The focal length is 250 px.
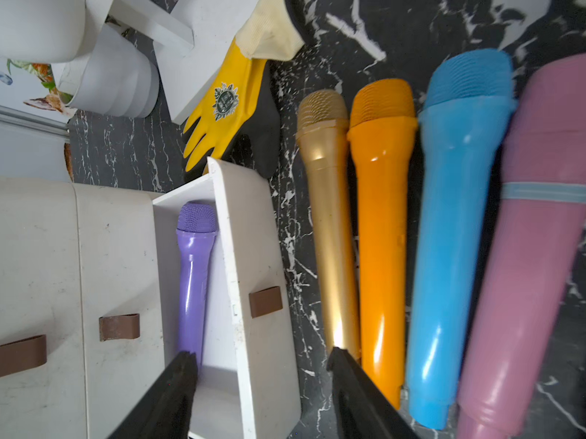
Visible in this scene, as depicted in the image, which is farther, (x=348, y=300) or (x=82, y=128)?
(x=82, y=128)

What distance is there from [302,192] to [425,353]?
163 mm

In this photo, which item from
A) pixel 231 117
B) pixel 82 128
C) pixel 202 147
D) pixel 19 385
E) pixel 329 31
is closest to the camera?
pixel 19 385

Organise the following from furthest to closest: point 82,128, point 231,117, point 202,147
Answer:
point 82,128 → point 202,147 → point 231,117

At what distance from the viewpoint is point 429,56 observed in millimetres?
210

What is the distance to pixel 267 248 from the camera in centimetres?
25.6

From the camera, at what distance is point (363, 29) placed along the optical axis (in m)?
0.235

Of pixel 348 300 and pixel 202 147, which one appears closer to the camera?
pixel 348 300

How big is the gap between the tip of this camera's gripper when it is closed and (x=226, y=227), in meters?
0.138

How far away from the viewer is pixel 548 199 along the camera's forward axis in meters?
0.150

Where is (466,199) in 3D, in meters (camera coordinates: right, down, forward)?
(0.107, -0.011, 0.169)

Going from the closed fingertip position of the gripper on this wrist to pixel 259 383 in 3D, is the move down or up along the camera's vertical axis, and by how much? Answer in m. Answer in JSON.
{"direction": "down", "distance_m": 0.083}

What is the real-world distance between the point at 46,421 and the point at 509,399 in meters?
0.327

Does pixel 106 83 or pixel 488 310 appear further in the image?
pixel 106 83

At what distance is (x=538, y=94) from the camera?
0.150m

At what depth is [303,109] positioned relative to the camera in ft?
0.711

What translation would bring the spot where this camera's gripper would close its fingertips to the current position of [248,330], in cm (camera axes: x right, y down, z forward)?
(-2.9, 3.9, 11.9)

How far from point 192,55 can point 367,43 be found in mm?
242

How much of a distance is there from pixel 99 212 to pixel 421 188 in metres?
0.300

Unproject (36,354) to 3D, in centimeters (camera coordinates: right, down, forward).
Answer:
(-20.0, 9.8, 16.6)

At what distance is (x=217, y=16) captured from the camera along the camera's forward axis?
1.025ft

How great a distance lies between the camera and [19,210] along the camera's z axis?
18.1 centimetres

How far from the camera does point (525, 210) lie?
155 millimetres

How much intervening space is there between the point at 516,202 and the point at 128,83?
464 millimetres

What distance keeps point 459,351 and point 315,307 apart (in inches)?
4.67

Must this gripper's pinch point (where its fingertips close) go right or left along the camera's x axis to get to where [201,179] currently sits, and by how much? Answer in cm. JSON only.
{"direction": "left", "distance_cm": 8.0}

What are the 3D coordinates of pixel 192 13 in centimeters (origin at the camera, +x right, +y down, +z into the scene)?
(-14.4, -27.3, 33.7)
